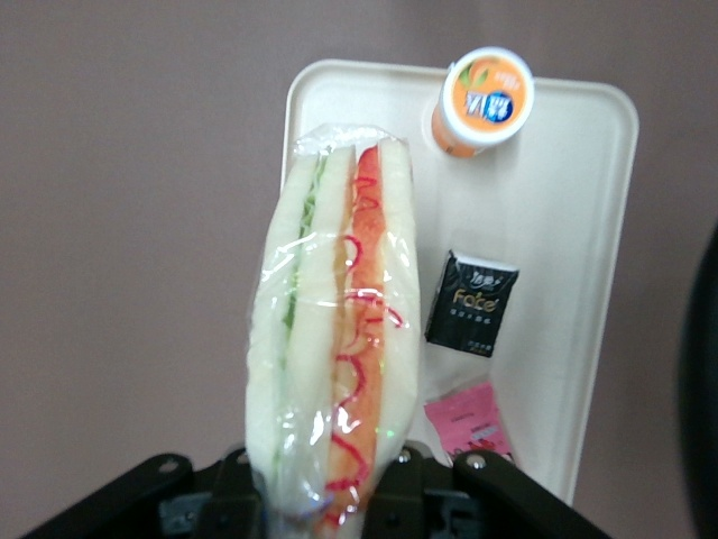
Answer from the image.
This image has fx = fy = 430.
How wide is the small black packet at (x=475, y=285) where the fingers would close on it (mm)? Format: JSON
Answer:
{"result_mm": 52}
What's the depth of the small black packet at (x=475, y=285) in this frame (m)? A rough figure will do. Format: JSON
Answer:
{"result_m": 0.32}
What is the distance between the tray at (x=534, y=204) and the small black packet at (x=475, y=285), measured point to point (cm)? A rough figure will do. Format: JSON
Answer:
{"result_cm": 8}
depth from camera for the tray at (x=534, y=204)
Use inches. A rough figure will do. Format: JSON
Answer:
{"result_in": 13}
